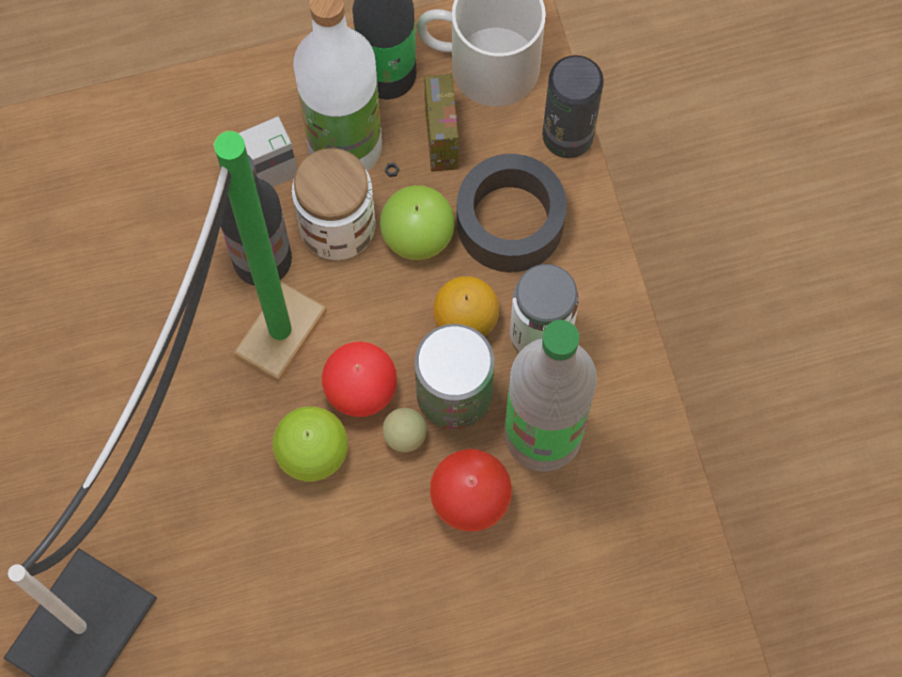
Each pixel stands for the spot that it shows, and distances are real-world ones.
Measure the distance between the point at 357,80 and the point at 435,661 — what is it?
54.6 centimetres

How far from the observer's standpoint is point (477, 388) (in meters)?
1.697

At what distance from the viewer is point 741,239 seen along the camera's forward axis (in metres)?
2.805

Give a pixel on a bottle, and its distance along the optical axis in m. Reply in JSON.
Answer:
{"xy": [550, 399], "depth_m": 1.587}

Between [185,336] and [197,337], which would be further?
[197,337]

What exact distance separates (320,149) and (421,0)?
1.165m

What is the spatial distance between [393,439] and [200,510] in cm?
19.8

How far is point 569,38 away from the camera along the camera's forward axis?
9.549ft

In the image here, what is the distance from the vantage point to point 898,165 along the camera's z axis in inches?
111.95

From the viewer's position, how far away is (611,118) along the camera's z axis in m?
2.868

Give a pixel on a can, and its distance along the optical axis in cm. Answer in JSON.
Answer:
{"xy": [572, 105], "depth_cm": 176.5}

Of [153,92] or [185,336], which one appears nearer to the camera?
[185,336]

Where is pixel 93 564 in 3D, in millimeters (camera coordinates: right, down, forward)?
(-338, 213, 1740)

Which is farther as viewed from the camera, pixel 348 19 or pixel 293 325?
pixel 348 19

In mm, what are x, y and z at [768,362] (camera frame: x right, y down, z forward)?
(472, 36, 2744)

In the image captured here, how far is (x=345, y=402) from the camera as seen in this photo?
1.752 m

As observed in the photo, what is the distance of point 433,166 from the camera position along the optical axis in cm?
187.0

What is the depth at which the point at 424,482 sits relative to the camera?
1781 millimetres

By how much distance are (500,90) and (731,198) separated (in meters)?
1.029
